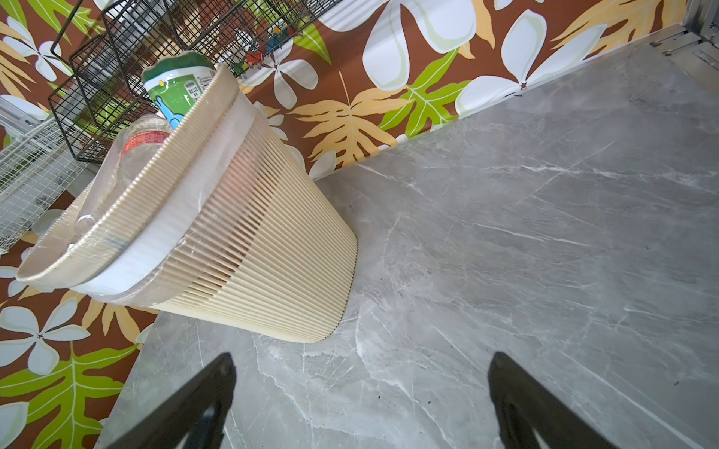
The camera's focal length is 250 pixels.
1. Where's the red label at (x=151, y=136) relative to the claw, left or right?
Left
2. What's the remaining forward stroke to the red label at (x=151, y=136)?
Approximately 18.3 cm
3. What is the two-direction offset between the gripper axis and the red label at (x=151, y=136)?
19.8 cm left, 5.0 cm up
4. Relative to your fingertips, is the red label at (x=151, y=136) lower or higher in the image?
Higher
